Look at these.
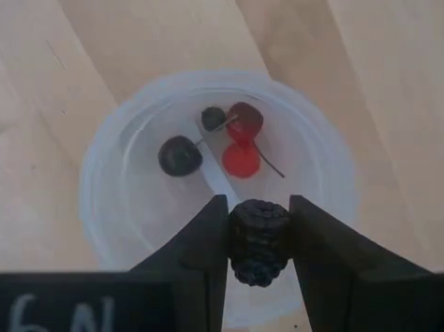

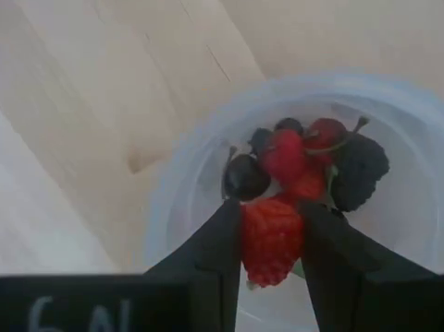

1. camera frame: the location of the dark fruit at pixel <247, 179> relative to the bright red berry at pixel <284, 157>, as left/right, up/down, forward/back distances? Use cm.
1.7 left, 1.0 down and 0.4 forward
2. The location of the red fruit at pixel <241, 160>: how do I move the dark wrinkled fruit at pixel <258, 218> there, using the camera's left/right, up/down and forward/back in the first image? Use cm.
0.3 left, 1.9 up and 10.1 forward
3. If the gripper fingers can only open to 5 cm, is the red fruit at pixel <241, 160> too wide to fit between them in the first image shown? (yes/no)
No
